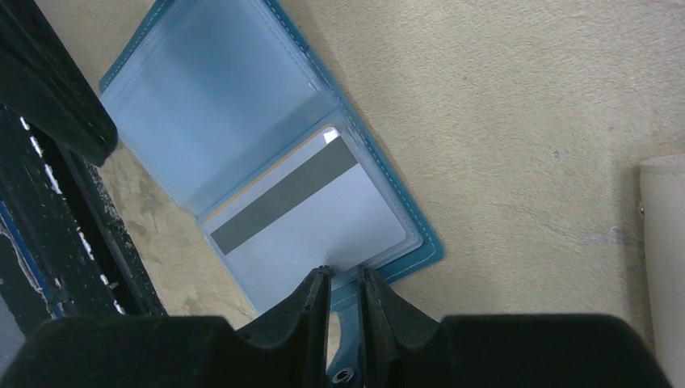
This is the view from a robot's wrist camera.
For a person standing where the camera is and facing the same way, which hand, right or left, is nearer to the card holder near (227, 104)?
left
Which vertical edge of the frame is not the closest one to the card holder near (227, 104), left or right?
right
